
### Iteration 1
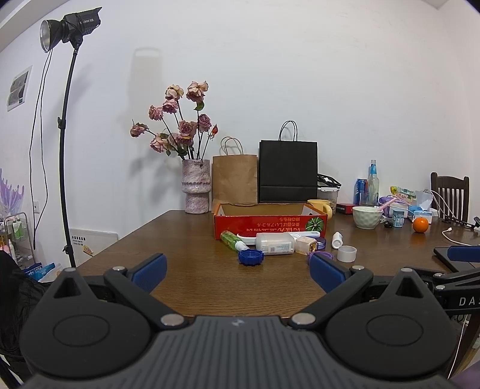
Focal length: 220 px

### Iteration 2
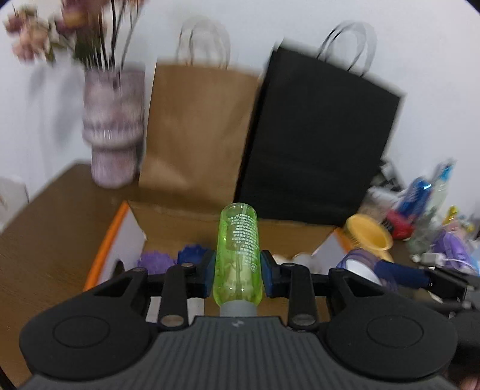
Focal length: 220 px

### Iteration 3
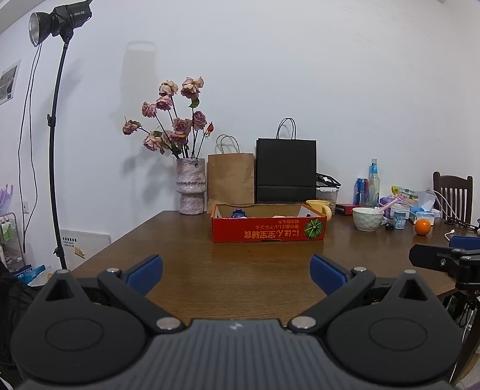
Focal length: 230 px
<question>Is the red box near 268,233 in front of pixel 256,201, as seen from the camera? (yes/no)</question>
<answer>yes</answer>
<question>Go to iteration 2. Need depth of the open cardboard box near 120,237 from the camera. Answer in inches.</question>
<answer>Close to 9.5 inches.</answer>
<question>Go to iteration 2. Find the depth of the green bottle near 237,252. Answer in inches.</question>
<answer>Roughly 5.5 inches.</answer>
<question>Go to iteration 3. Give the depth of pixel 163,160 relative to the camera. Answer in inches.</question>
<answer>Pixel 163,160 sits about 41.6 inches away.</answer>
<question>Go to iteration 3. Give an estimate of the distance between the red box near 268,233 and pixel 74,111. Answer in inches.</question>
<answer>Estimated: 49.3 inches.</answer>
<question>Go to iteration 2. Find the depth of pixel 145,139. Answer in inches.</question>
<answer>Looks like 17.7 inches.</answer>
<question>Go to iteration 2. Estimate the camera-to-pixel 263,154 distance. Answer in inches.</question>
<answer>I'd say 14.9 inches.</answer>
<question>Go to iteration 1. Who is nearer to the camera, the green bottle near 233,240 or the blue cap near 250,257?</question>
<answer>The nearer one is the blue cap.</answer>
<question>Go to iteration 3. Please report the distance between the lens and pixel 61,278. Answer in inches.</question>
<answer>It's 2.7 inches away.</answer>
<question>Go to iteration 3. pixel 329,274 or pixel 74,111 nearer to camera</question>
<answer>Pixel 329,274 is in front.</answer>
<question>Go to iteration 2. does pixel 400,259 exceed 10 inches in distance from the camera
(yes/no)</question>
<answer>yes</answer>
